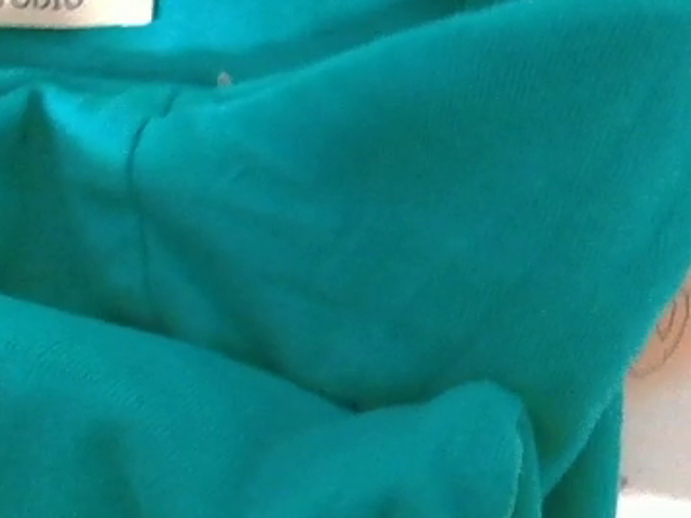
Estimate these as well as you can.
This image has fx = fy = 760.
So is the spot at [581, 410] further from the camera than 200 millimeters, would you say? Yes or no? No
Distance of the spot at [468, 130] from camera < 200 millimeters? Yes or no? Yes
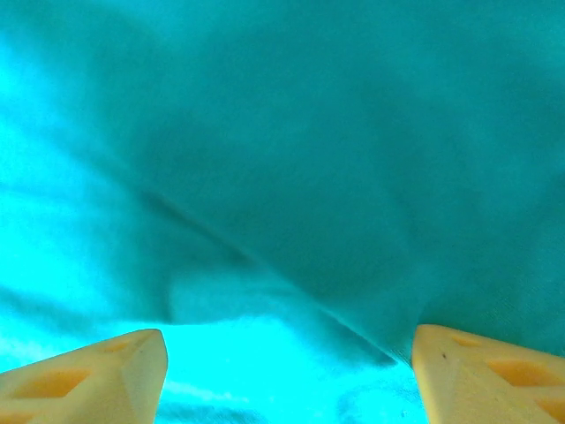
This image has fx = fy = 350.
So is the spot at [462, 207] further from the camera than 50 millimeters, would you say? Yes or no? Yes
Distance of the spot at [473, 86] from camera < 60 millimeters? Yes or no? No
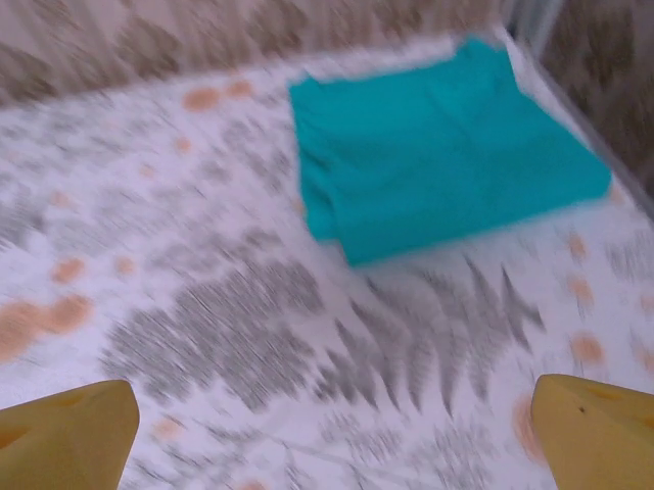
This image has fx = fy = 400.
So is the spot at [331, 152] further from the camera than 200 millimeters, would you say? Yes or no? Yes
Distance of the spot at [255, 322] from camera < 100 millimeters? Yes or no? No
